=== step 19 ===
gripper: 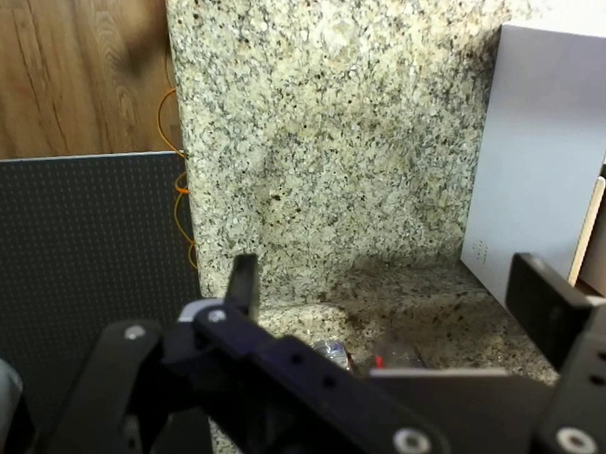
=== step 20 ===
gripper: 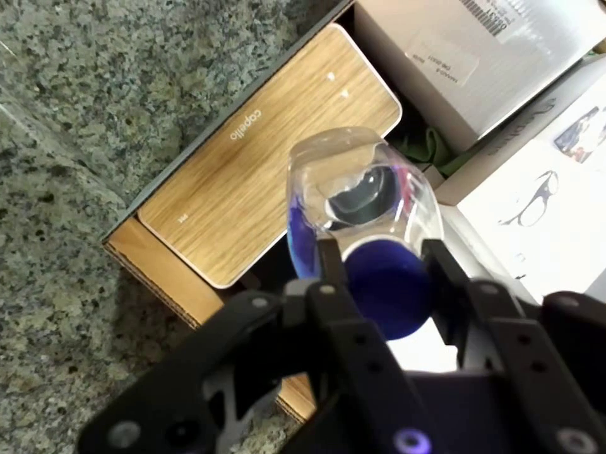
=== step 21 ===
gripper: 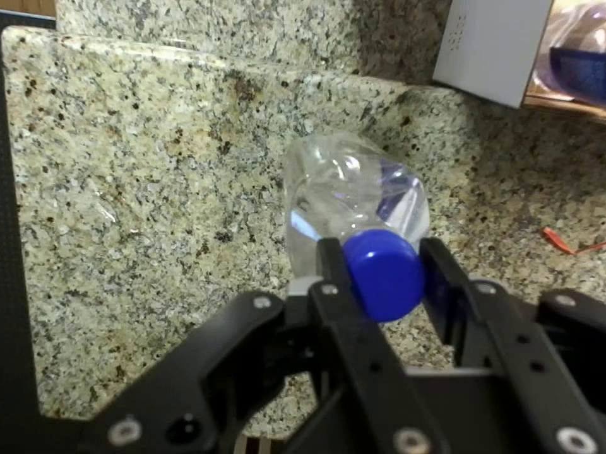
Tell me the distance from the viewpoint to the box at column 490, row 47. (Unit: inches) 15.9 inches
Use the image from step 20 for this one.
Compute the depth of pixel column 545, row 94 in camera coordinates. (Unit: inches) 14.9 inches
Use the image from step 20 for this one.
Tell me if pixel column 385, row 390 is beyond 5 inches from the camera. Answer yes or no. No
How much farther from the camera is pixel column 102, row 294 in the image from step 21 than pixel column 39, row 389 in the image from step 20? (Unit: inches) 6.5 inches
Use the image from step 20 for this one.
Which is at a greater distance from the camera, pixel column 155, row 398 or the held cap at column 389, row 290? The held cap at column 389, row 290
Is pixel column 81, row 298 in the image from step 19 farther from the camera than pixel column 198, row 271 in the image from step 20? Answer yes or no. Yes
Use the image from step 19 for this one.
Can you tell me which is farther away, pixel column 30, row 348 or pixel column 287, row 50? Pixel column 30, row 348
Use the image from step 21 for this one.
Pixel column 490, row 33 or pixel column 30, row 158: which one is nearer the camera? Pixel column 490, row 33
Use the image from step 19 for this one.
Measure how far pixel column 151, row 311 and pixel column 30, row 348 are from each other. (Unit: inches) 18.5 inches
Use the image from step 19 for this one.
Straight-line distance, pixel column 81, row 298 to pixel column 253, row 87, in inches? 53.3 inches
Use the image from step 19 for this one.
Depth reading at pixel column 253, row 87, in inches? 25.7 inches
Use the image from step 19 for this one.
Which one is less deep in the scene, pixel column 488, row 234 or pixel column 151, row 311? Pixel column 488, row 234
